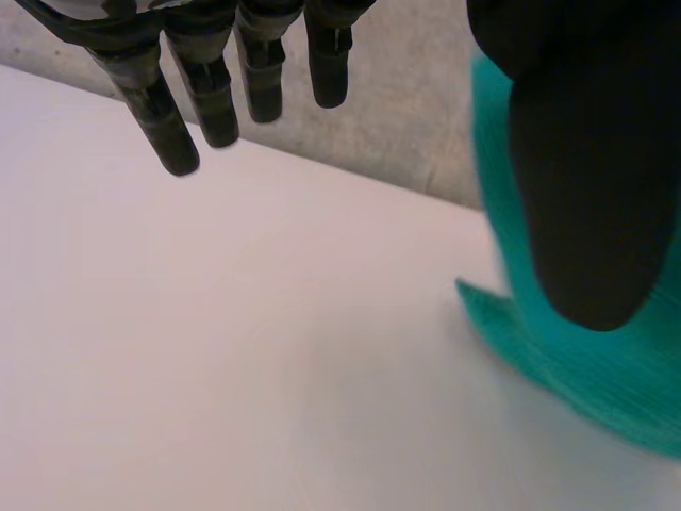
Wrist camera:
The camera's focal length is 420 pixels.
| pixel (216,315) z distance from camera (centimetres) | 33.6 |
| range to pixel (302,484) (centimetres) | 26.1 |
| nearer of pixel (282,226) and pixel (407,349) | pixel (407,349) |
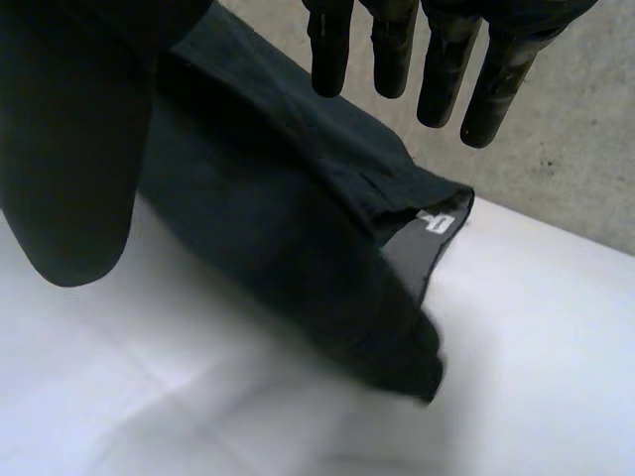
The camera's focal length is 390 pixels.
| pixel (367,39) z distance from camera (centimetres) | 64.1 |
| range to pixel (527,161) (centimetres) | 54.6 |
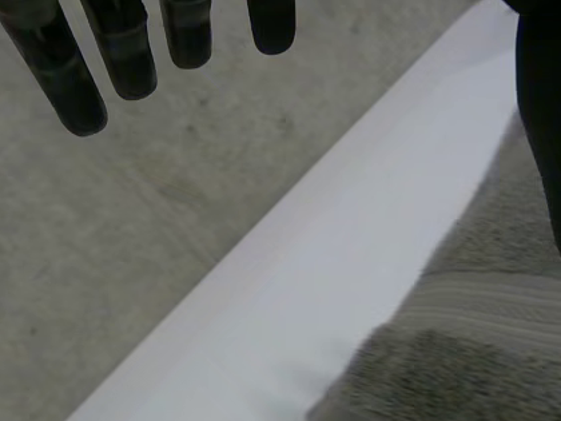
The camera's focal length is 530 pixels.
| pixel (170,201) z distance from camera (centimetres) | 67.6 |
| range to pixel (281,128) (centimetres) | 75.4 |
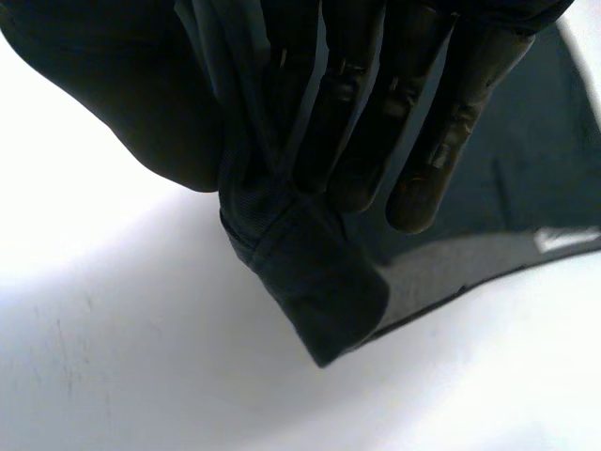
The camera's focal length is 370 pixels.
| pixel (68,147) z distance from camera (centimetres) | 32.1 |
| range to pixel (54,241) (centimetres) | 30.5 |
